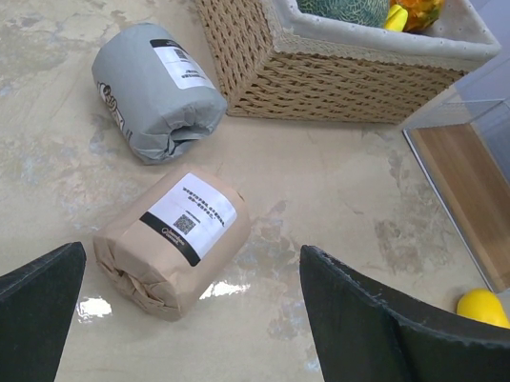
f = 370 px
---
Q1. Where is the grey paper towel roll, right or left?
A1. left

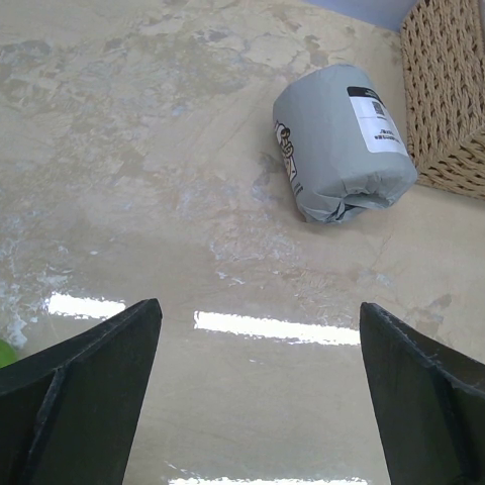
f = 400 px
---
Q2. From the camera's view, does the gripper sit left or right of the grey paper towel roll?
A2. left

